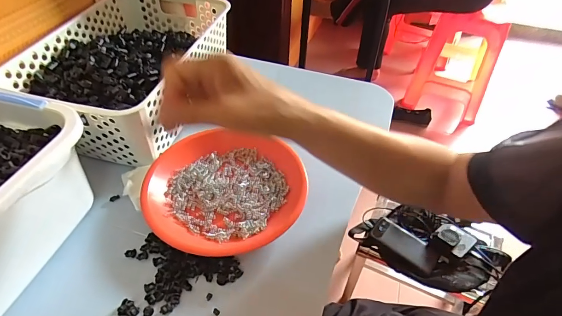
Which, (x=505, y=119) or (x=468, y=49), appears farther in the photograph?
(x=505, y=119)

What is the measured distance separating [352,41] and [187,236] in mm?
1741

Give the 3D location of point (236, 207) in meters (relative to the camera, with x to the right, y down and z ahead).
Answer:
(-0.054, 0.060, 0.422)

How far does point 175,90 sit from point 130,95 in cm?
19.8

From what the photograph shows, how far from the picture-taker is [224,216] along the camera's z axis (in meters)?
0.416

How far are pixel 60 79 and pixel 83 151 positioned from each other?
9.9 centimetres

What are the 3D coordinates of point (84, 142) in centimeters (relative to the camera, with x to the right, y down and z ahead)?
(-24.9, -2.0, 44.2)

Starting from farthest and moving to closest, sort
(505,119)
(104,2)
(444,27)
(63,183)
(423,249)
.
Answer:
1. (505,119)
2. (444,27)
3. (423,249)
4. (104,2)
5. (63,183)

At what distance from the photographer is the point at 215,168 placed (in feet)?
1.529

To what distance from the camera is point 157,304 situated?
1.126 feet

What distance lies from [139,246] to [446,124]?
1.468 metres

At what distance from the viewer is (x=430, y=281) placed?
73.0 centimetres

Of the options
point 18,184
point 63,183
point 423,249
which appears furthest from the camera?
point 423,249

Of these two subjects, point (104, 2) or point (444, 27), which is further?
point (444, 27)

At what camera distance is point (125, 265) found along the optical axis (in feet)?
1.225

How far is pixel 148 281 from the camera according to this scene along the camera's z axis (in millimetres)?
359

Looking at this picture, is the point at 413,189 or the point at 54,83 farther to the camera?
the point at 54,83

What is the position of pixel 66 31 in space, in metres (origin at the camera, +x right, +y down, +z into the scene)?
(-0.308, -0.182, 0.502)

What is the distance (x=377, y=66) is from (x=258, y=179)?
1.443m

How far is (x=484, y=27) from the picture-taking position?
1.296 metres

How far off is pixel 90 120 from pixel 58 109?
0.039 m

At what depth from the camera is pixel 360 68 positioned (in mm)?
1746

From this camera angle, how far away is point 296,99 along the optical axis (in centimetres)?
30.6
